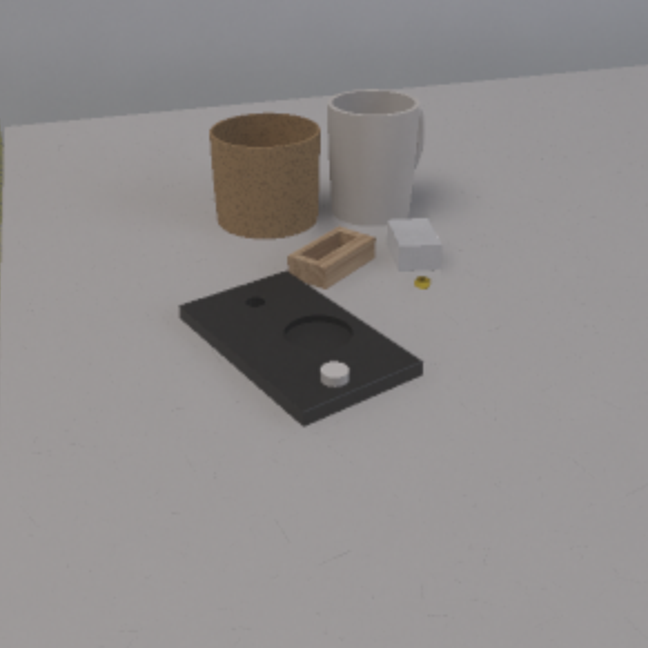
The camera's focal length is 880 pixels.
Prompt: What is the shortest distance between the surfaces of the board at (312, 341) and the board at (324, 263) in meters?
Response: 0.007

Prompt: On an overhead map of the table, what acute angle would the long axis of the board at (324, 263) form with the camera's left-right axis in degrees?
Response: 53

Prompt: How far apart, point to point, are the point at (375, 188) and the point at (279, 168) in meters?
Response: 0.079

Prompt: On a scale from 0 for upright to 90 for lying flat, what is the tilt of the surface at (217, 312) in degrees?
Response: 90

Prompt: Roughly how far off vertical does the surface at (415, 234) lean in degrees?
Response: 89

